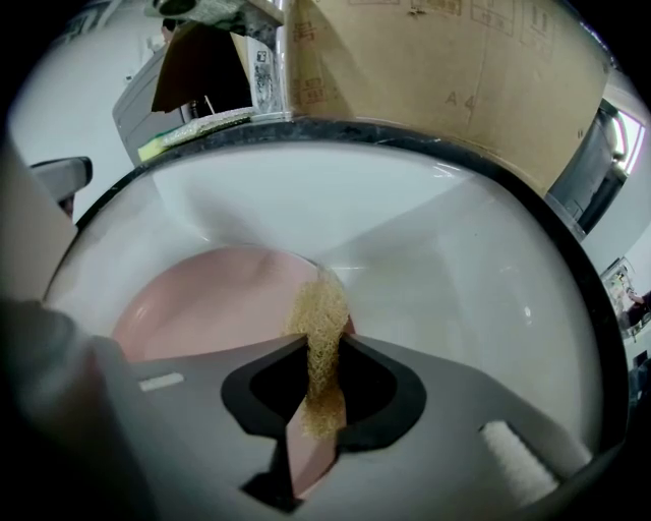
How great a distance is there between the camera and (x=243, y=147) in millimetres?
109

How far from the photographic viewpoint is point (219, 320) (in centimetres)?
14.7

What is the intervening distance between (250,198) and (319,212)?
7.6 centimetres

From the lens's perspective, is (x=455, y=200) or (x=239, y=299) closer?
(x=455, y=200)

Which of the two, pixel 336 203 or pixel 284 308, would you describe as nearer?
pixel 336 203

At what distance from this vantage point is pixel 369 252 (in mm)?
157

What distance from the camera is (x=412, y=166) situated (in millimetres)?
95

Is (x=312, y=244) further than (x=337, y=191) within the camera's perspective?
Yes

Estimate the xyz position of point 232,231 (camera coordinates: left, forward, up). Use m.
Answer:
(0.125, 0.183, 0.035)

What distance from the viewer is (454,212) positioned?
0.335 ft

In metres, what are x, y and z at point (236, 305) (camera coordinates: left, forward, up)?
(0.104, 0.159, -0.056)

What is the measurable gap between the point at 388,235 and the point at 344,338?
3.90 inches

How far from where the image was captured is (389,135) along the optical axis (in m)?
0.081

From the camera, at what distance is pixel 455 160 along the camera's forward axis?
0.259 ft

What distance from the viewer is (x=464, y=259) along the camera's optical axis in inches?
3.80

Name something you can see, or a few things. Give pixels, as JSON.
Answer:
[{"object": "tan mesh sponge", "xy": [320, 326]}]

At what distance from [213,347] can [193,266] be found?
0.102 m

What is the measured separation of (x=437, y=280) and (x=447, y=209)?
6.1 centimetres
